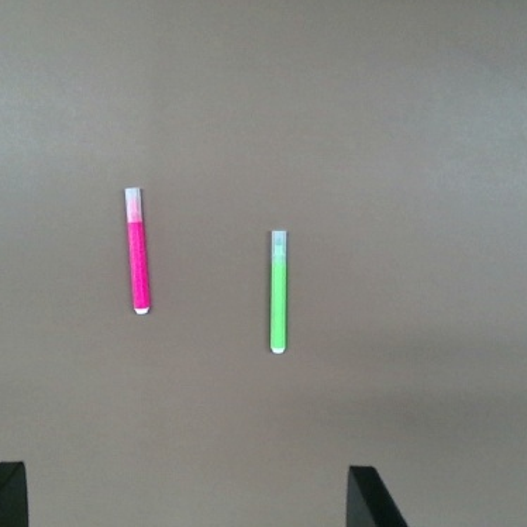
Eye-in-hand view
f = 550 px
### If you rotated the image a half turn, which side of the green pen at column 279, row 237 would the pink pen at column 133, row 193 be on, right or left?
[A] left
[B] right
B

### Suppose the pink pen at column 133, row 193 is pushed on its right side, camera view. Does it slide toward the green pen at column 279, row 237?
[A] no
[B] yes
A

